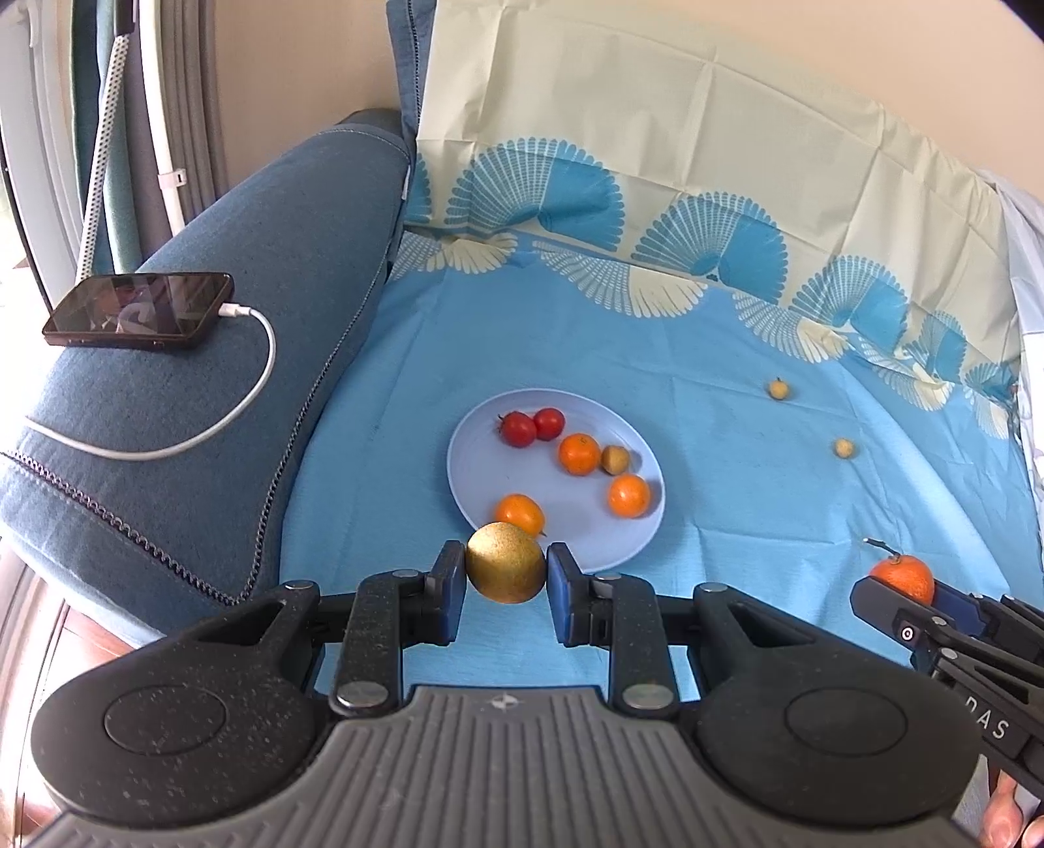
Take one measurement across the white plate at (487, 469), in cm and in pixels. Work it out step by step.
Actual span ≈ 19.9 cm
Edge pixels: (454, 432), (662, 515)
Span in pixels = √((662 - 454)² + (515 - 432)²) = 224 px
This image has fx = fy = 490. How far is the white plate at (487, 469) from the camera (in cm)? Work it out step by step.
Depth = focal length · actual span / span in pixels = 490 · 19.9 / 224 = 43.5 cm
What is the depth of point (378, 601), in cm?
8.8
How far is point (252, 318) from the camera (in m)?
0.301
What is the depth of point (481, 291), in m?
0.608
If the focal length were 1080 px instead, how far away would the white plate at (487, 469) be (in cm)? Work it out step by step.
Depth = focal length · actual span / span in pixels = 1080 · 19.9 / 224 = 95.9 cm
